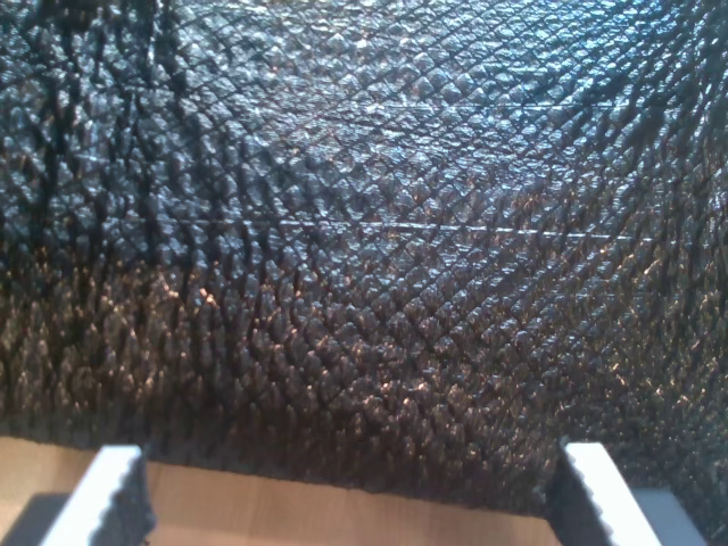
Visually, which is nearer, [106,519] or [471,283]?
[106,519]

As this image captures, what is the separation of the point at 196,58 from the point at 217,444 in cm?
14.6

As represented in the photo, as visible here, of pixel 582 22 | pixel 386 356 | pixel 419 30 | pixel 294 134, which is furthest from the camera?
pixel 582 22

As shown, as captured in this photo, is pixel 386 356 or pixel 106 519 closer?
pixel 106 519

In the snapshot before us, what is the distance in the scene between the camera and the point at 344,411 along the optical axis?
24.0 centimetres

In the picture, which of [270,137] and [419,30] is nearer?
[270,137]

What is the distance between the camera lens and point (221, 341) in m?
0.234

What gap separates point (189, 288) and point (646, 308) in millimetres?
180

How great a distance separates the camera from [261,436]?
0.234 meters

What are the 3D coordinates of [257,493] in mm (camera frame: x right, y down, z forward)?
(-50, 99, 322)

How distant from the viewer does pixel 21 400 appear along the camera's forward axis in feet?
0.731

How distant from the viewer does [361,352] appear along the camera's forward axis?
0.805 ft

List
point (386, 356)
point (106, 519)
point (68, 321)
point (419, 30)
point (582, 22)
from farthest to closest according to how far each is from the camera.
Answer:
point (582, 22) > point (419, 30) > point (386, 356) > point (68, 321) > point (106, 519)

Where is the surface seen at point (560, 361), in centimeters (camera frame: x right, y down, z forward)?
(7.4, 3.2, 26.5)

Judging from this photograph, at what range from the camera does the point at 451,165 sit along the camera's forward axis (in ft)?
0.922

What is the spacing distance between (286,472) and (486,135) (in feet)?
0.515

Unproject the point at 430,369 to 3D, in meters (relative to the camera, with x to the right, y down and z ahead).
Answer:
(0.024, 0.033, 0.251)

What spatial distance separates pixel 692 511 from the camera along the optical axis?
0.876 ft

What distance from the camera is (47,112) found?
0.248 metres

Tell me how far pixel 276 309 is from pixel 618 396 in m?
0.135

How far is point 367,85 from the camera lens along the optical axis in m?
0.284

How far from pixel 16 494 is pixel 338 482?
0.485ft

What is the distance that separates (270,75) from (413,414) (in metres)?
0.142
